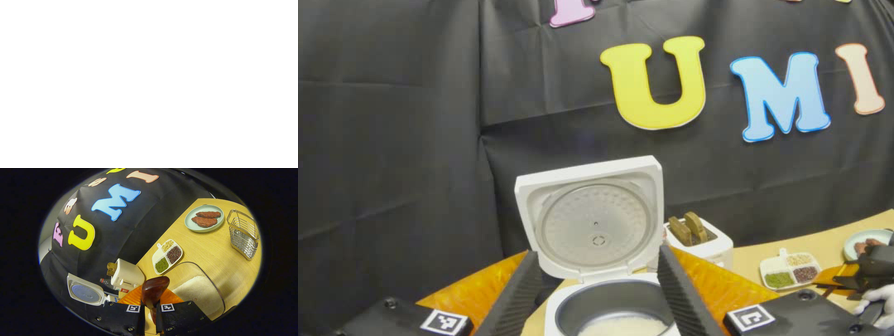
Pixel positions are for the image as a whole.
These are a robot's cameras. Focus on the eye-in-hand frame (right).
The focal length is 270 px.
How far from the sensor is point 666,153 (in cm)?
86.8

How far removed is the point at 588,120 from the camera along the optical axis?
0.909m

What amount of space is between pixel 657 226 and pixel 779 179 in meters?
0.610

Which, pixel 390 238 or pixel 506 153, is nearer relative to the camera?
pixel 390 238

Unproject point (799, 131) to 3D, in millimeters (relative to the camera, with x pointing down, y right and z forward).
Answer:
(-122, 724, 727)

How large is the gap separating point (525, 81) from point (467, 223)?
0.655 meters

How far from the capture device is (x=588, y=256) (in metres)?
0.513

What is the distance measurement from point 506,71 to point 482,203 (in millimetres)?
601

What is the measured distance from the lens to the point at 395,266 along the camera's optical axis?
57.3 centimetres

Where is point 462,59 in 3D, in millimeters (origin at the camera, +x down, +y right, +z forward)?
(-484, -551, 898)

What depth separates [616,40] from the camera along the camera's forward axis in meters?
0.840

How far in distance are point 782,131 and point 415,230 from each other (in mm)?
1273

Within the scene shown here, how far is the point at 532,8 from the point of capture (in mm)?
898

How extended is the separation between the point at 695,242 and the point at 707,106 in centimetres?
49.6

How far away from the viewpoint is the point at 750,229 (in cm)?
84.5

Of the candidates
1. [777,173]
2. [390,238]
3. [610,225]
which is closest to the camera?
[610,225]

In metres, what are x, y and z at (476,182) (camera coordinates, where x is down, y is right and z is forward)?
(0.076, -0.461, 0.949)

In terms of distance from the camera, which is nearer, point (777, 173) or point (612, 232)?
point (612, 232)

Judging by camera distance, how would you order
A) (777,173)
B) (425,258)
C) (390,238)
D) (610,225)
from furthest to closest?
(777,173) → (425,258) → (390,238) → (610,225)

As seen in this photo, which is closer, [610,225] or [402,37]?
[610,225]

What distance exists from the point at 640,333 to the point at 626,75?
0.851 m

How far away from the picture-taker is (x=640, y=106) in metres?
0.852

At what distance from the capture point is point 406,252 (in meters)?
0.627
